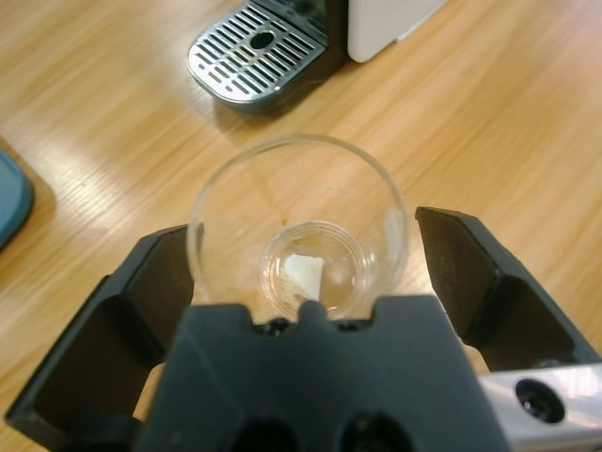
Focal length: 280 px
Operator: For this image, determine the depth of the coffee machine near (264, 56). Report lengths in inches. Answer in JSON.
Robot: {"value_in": 7.5}
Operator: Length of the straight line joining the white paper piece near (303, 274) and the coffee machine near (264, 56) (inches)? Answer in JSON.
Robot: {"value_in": 6.0}
